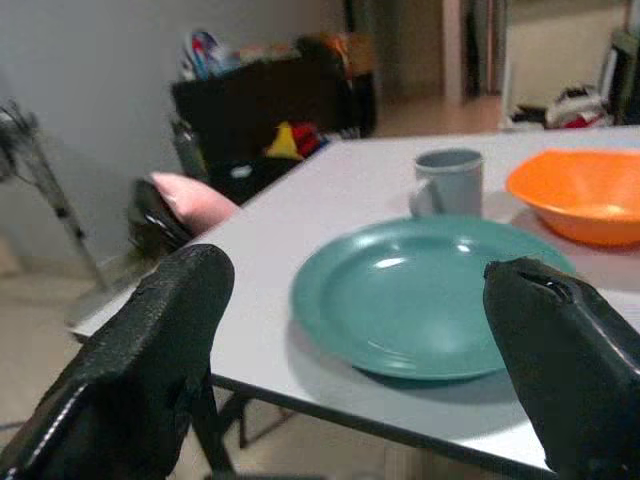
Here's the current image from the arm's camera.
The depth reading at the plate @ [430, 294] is 0.35 m.
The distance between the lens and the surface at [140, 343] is 0.06 m.
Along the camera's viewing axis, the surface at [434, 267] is 0.38 m out.
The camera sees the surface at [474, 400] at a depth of 0.26 m.
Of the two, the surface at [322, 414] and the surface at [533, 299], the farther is the surface at [322, 414].
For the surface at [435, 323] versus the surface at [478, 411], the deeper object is the surface at [435, 323].
